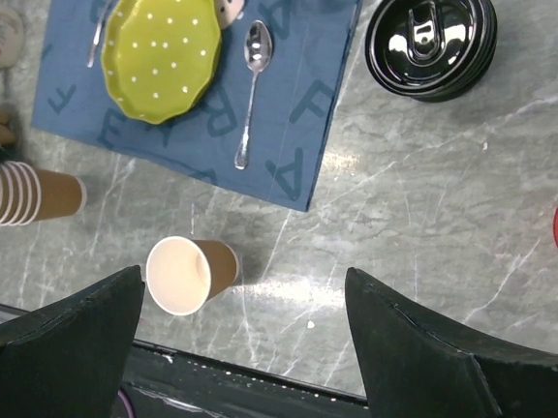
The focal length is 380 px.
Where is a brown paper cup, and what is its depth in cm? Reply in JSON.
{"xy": [64, 191], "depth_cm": 57.0}
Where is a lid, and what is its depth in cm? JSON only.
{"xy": [420, 41], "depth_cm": 31.0}
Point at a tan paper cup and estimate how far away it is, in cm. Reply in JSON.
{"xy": [188, 271], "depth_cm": 48.5}
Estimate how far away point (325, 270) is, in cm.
44.2
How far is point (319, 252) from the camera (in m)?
0.445
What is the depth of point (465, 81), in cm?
31.4
